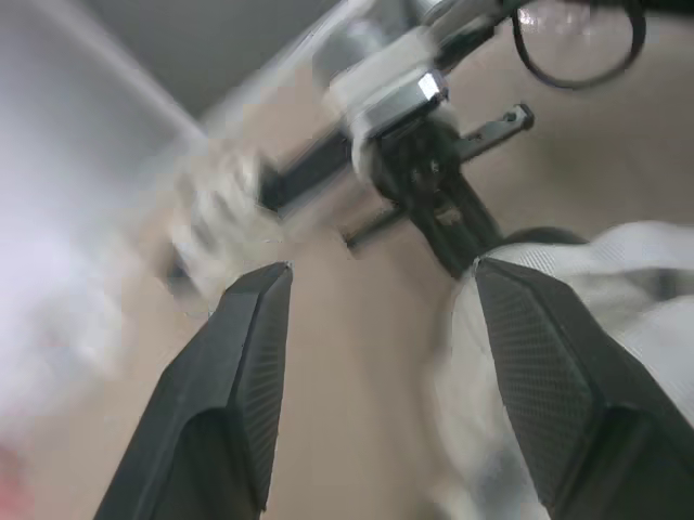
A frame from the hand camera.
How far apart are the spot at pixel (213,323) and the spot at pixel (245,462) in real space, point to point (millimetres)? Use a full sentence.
The estimated distance from the spot at pixel (245,462) to the spot at pixel (213,323) is 22 millimetres.
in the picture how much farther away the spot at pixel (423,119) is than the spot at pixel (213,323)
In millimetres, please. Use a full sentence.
Measured from the camera, the spot at pixel (423,119) sits behind the spot at pixel (213,323) by 152 millimetres.
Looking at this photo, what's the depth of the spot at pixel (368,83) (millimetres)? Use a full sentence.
From the lens, the spot at pixel (368,83) is about 207 millimetres away.
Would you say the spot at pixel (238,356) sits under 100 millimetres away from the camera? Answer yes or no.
Yes.
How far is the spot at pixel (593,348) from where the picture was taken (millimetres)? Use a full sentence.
Relative to the camera, the spot at pixel (593,348) sits at a depth of 64 millimetres.
